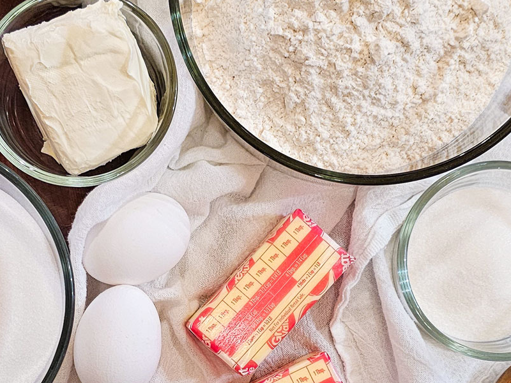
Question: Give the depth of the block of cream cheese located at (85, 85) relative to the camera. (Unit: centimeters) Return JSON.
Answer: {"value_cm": 47.6}

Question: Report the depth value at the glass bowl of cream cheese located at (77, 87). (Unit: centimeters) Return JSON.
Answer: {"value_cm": 47.6}

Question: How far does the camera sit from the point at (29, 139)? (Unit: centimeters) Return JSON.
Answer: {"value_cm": 51.2}

